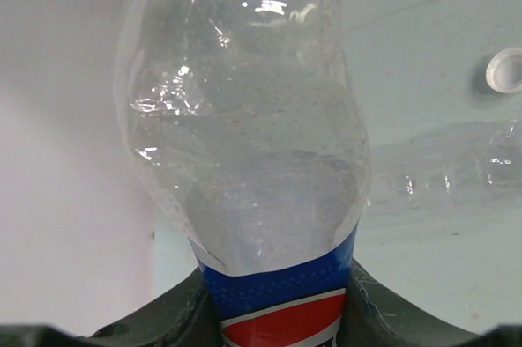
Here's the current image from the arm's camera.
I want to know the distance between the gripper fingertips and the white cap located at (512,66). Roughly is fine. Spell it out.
two hundred forty-six millimetres
